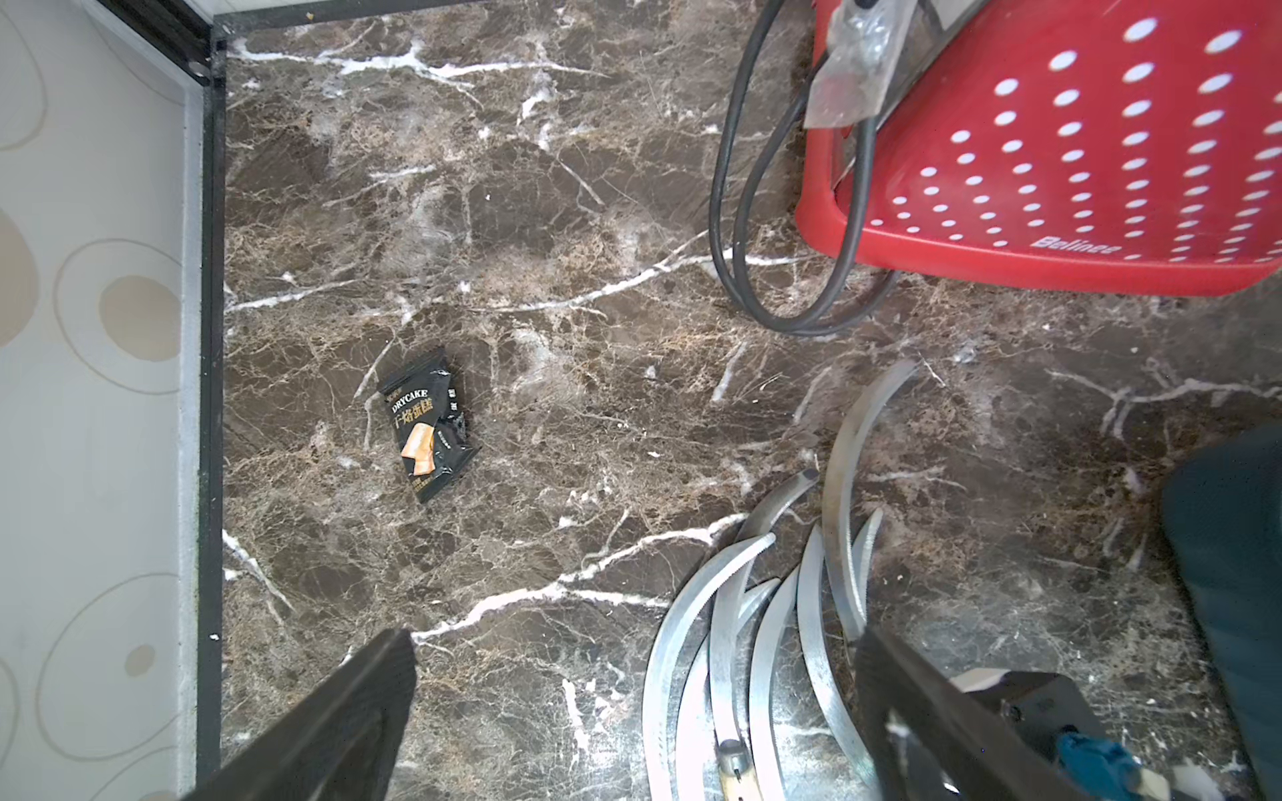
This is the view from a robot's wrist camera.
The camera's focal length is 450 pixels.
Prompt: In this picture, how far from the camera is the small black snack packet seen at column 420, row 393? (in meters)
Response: Around 0.278 meters.

